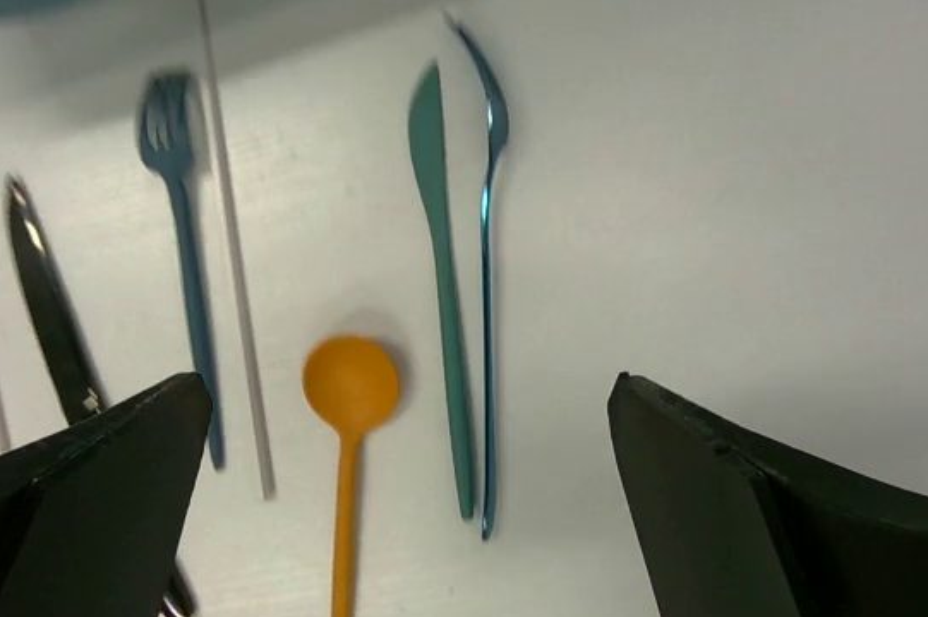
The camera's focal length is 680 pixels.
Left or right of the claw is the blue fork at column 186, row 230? Left.
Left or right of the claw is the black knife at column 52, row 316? Left.
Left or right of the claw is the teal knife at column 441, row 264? Right.
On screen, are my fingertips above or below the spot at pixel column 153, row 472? Above.
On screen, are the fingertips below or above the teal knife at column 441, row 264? Below.
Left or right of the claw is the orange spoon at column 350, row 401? Left.
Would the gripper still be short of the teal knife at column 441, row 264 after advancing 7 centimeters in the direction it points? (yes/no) Yes.
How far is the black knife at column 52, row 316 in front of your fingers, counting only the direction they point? 110 millimeters.
